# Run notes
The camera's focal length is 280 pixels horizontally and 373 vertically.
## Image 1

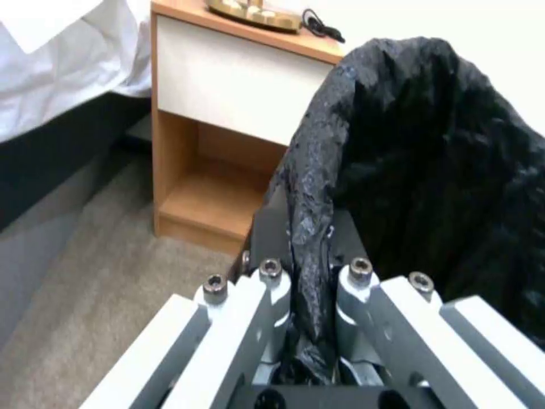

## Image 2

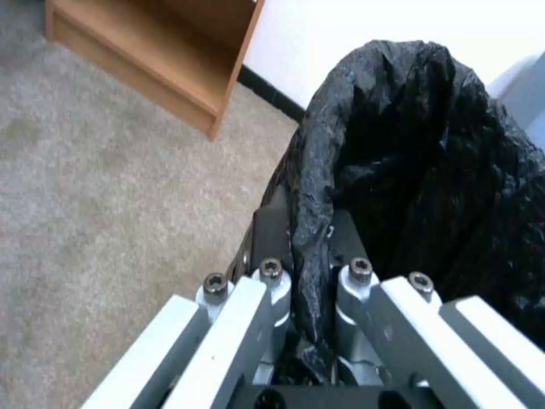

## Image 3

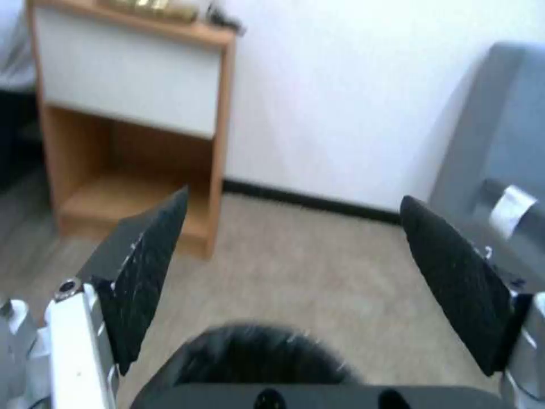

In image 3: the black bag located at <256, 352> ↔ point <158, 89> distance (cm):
48.5
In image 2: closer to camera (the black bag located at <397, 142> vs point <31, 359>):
black bag located at <397, 142>
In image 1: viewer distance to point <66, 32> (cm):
35.2
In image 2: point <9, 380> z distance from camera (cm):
30.1
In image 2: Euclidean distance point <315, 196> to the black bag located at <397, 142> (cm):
10.8
